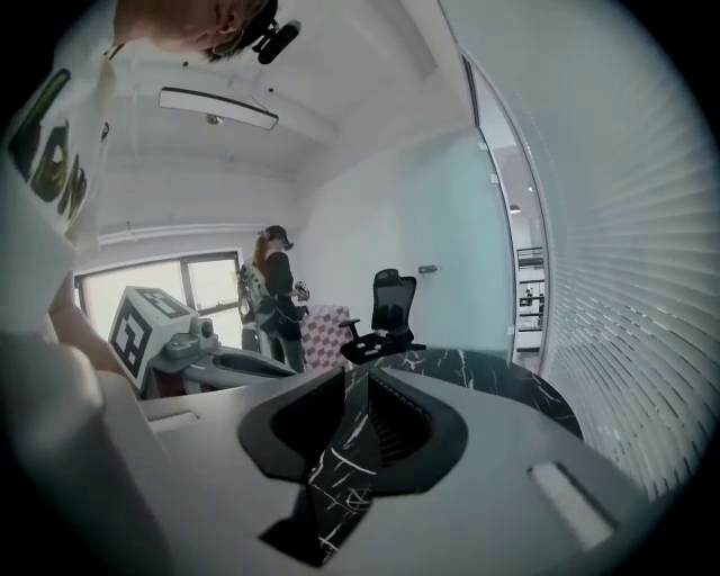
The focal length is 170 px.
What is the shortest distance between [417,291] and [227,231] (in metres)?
2.910

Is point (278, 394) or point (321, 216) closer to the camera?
point (278, 394)

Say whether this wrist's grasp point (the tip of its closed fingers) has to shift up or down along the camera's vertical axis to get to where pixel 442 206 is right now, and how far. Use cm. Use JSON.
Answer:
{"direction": "up", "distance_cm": 83.1}

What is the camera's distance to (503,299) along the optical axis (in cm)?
131.3

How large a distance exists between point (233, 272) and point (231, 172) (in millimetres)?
1698

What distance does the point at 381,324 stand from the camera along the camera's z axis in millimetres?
1688

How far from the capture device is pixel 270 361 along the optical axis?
163mm

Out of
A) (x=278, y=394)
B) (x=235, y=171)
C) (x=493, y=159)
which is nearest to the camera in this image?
(x=278, y=394)

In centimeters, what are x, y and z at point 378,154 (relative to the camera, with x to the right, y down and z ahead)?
(23.1, -162.4, 180.5)

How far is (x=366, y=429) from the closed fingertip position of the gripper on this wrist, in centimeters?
44.0

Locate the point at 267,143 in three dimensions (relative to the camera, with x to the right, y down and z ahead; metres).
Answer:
(-1.482, -2.264, 2.041)

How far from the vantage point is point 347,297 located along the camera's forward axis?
2.457 meters

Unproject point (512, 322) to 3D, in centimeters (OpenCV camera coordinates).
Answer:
(144.9, 35.6, 127.6)

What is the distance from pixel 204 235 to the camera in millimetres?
2067

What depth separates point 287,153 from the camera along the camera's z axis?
2411 mm

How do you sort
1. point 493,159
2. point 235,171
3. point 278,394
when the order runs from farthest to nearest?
point 235,171, point 493,159, point 278,394

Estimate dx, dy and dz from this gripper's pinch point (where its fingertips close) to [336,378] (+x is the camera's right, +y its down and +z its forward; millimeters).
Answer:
(-7, 2, -15)

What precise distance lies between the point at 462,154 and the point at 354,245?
163.0 centimetres

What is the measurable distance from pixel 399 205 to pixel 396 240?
1.295ft

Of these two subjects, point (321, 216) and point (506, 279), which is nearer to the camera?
point (506, 279)

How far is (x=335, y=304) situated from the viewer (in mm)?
2618

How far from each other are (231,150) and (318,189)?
1.620m

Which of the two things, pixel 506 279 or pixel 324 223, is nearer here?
pixel 506 279

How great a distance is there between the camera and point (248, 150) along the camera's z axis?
201.6cm

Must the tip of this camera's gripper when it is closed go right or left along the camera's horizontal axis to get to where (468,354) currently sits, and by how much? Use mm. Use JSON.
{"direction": "right", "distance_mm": 459}

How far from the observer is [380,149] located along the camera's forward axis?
5.818ft

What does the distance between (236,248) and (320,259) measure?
1.483 metres
